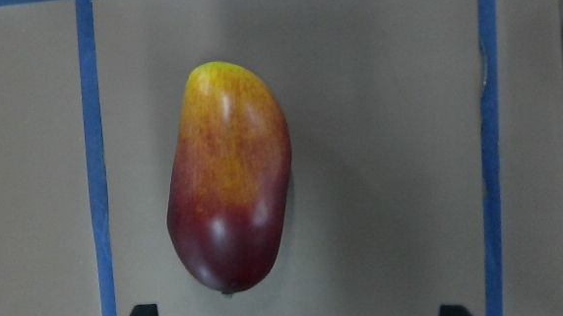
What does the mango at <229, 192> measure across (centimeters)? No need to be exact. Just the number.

7

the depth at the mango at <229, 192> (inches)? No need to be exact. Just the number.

10

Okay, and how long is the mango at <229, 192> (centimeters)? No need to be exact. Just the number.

12

